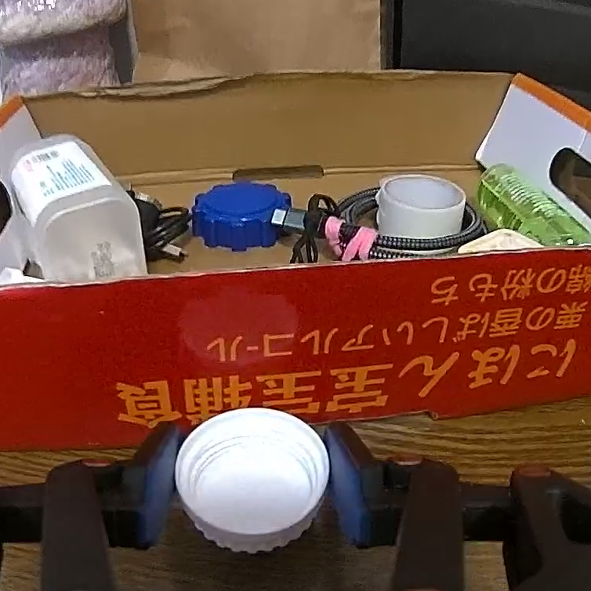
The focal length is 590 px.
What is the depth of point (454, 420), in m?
0.20
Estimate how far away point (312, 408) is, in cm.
18.4
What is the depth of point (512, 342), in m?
0.17
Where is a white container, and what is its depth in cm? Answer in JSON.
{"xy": [81, 219], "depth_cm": 21.0}
